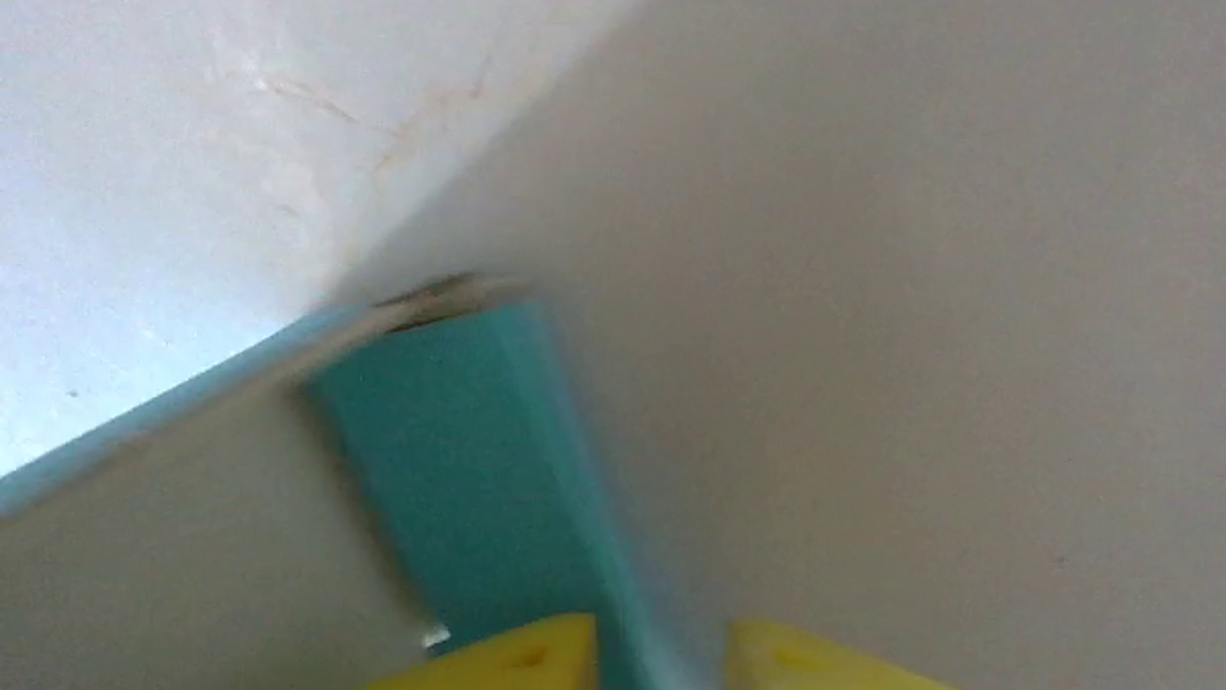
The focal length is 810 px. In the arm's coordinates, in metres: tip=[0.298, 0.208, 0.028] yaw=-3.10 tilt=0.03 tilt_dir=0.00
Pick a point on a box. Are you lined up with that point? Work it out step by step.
Box: at (494, 467)
Spot straight below the gripper: (663, 611)
Offset right in the picture ≈ -0.018 m
Offset up in the picture ≈ 0.024 m
Picture right, in the arm's axes = (cos(yaw), sin(yaw)) = (cos(-3.10), sin(-3.10)) = (-0.999, -0.042)
Picture up, in the arm's axes = (-sin(yaw), cos(yaw)) = (0.042, -0.999)
Move = offset right · picture right + offset up · picture up = -0.018 · (-0.999, -0.042) + 0.024 · (0.042, -0.999) = (0.019, -0.023) m
New position = tip + move = (0.298, 0.208) + (0.019, -0.023) = (0.317, 0.185) m
Length of the move = √(0.019² + (-0.023)²) = 0.030 m
Lined up (within 0.02 m)? 0.030 ≥ 0.02, so no
